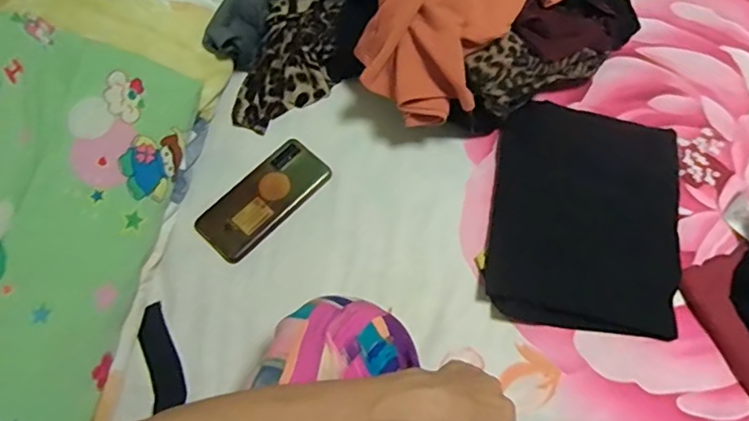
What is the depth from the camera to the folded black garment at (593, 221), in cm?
62.8
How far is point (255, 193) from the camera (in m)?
0.66
